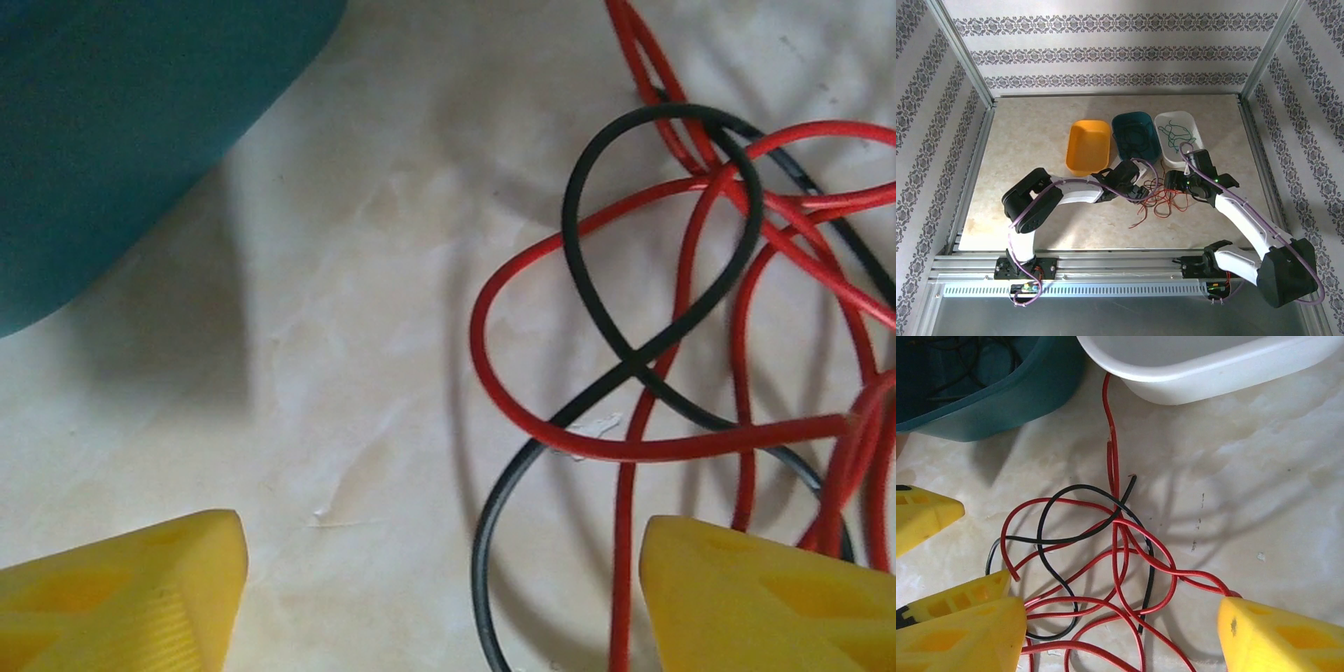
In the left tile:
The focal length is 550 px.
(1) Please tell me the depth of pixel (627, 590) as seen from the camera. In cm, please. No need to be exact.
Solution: 11 cm
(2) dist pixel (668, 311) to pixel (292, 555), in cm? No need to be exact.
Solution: 10 cm
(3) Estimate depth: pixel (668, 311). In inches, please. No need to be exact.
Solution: 5 in
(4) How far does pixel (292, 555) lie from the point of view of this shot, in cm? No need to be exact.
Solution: 11 cm
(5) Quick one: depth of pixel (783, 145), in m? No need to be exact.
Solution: 0.14 m
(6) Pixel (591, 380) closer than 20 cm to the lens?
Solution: Yes
